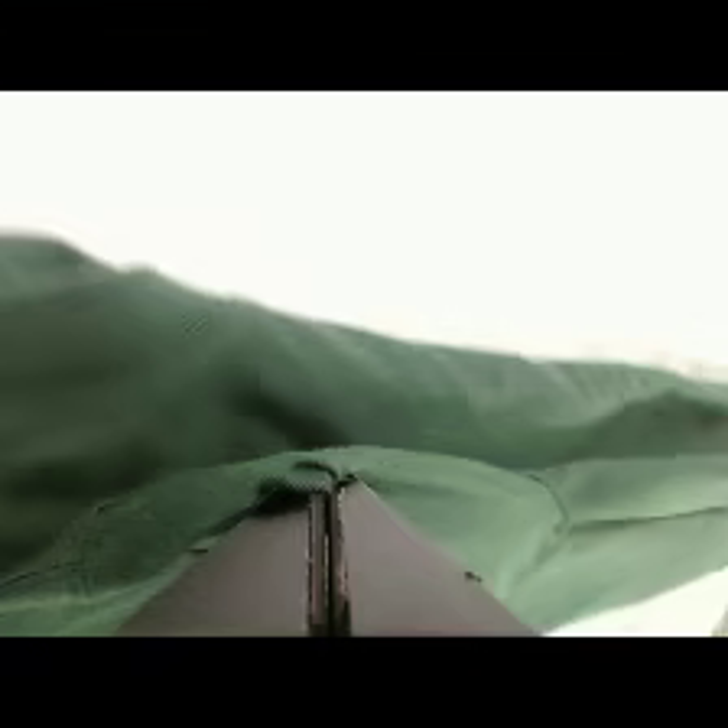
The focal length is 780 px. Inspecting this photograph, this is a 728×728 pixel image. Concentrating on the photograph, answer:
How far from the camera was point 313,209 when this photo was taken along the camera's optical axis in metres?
0.226

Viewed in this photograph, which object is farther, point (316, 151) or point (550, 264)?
point (550, 264)

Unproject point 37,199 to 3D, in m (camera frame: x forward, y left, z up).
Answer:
(0.171, 0.066, 0.039)

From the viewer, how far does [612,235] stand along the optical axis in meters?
0.349

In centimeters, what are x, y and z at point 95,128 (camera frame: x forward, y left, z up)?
(17.5, 5.5, 5.6)

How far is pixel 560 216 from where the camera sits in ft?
1.033

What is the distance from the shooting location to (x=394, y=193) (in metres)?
0.246

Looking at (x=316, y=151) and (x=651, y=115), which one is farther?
(x=651, y=115)

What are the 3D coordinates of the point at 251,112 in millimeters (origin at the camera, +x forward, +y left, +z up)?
(201, 23, 68)

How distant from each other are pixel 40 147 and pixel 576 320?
253 mm

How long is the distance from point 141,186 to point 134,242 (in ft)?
0.044

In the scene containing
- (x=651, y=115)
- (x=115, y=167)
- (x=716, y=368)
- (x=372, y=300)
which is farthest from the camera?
(x=716, y=368)

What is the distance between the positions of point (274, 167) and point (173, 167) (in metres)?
0.031

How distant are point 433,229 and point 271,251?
0.227 ft

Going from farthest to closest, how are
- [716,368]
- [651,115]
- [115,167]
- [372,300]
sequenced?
[716,368] > [651,115] > [372,300] > [115,167]

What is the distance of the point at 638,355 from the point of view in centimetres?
40.7

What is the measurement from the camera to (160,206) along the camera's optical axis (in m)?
0.192

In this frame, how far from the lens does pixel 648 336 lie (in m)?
0.409

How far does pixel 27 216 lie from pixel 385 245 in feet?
0.378

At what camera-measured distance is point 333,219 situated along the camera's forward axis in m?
0.232

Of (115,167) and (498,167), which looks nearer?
(115,167)

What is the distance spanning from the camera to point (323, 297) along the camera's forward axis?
23.9 cm

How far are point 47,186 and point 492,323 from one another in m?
0.186
